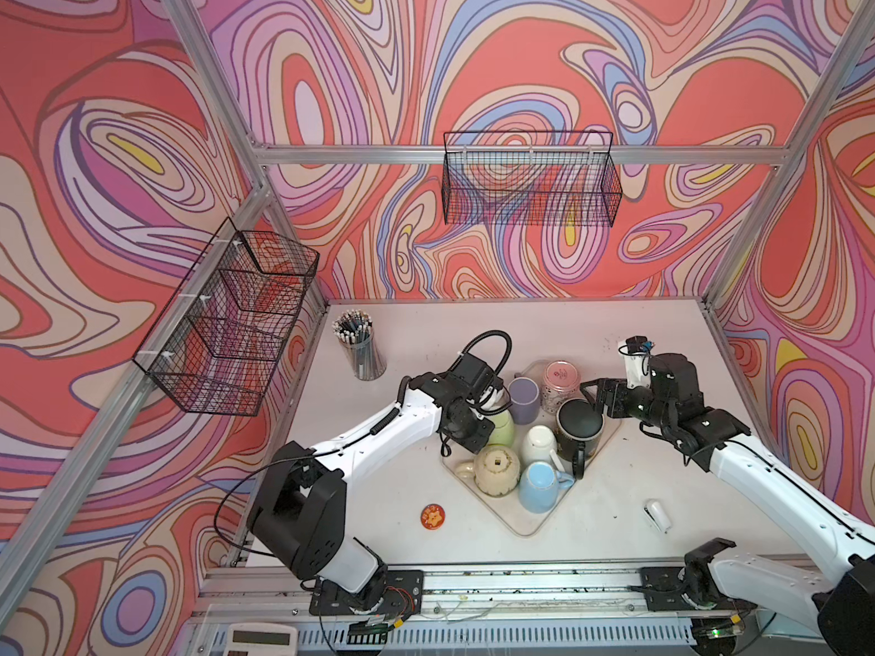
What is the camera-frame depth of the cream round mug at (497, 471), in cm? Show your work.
Edges: (497, 445), (497, 497)
Actual size: about 10.1 cm
Apparent size = 497 - 445 = 52 px
Focal length: about 410 px
Distance from the camera = focal length * actual size / apparent size = 410 * 10.1 / 52 = 79.6 cm
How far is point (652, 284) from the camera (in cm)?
125.1
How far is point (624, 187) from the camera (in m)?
0.999
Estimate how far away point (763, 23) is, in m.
0.751
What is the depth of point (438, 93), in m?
0.841
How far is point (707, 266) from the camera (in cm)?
119.2
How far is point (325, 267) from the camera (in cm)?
116.8
